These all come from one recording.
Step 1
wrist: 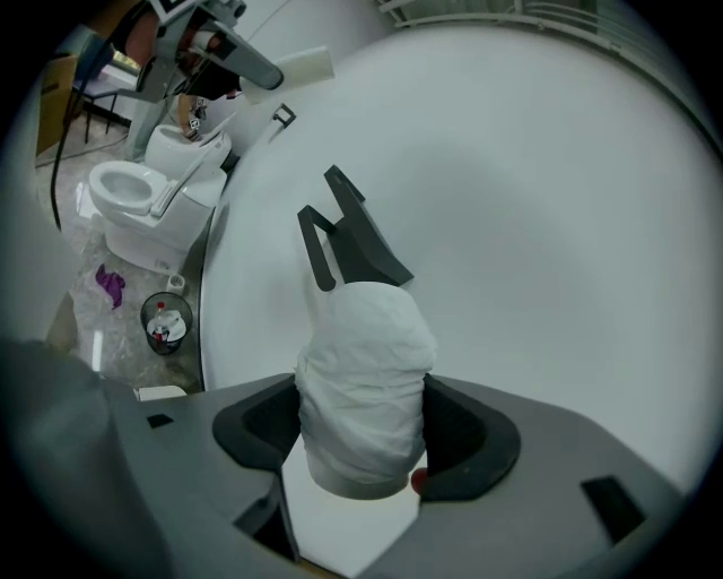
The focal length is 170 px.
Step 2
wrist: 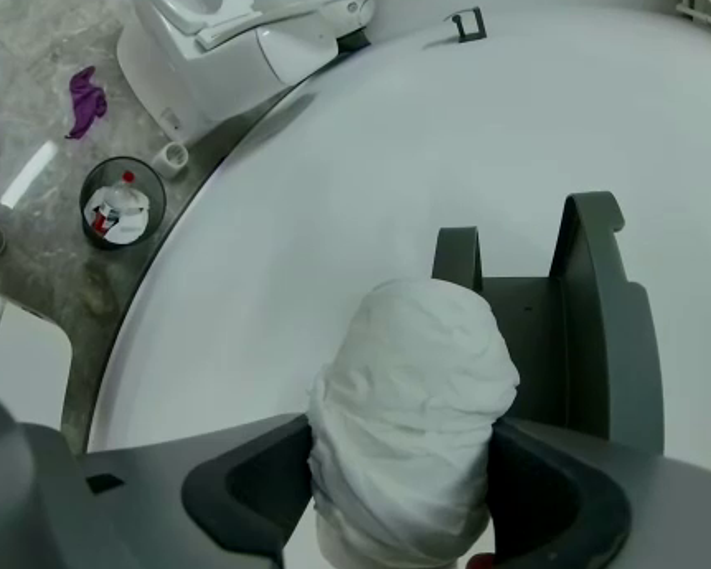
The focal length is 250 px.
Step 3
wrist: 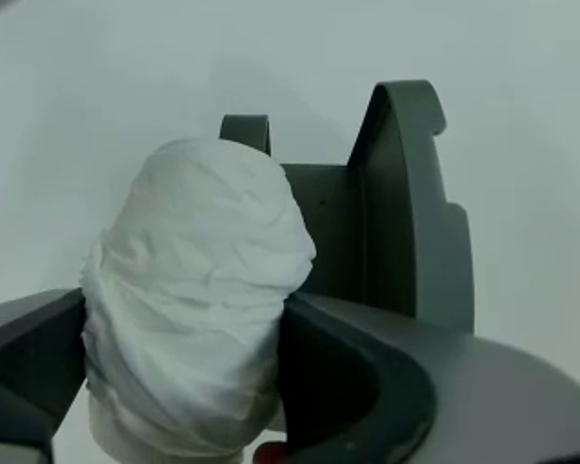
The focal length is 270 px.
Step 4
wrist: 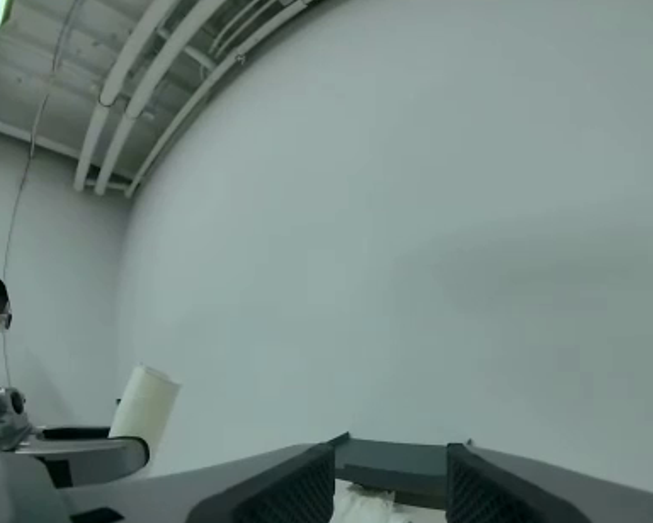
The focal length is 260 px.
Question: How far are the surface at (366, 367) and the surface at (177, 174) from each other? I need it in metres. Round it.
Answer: ~1.37 meters

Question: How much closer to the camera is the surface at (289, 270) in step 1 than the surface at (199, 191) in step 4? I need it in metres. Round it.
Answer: 0.55 meters

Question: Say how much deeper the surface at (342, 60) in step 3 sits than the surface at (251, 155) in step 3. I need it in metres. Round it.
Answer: ~0.14 meters

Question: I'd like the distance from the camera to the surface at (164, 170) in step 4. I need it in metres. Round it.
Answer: ~1.57 meters

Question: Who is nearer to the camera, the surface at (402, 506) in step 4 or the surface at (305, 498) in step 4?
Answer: the surface at (305, 498) in step 4

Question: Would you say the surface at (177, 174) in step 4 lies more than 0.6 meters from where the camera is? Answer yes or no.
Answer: yes

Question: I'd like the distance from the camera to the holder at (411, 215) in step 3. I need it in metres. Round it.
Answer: ~0.11 meters

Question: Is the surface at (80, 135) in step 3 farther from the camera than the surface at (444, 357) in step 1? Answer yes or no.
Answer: yes

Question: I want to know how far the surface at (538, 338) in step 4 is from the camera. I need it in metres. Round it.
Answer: ~0.20 meters

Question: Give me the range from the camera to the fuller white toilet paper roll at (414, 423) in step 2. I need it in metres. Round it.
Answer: ~0.07 meters

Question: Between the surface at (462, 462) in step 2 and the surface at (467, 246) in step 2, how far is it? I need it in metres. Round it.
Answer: ~0.11 meters

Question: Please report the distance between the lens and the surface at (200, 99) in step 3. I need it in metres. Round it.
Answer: ~0.22 meters

